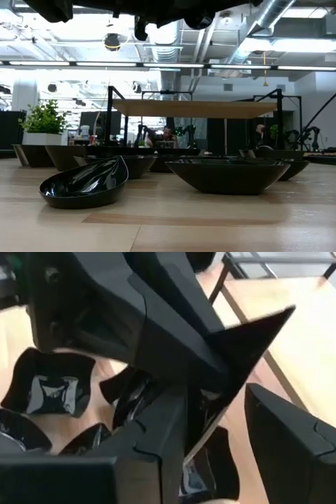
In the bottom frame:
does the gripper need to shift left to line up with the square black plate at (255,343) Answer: no
